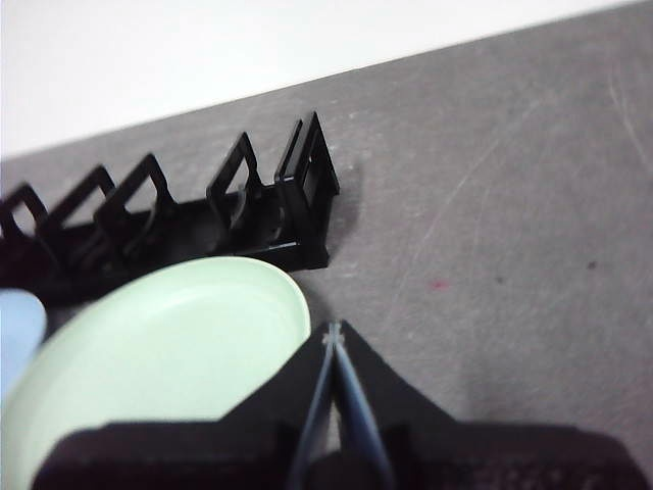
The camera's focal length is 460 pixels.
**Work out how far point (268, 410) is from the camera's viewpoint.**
8.1 centimetres

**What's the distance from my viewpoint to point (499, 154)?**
40.7 centimetres

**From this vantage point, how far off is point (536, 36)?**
62.8 centimetres

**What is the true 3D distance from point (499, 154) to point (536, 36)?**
32.7 centimetres

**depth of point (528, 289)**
27.5 centimetres

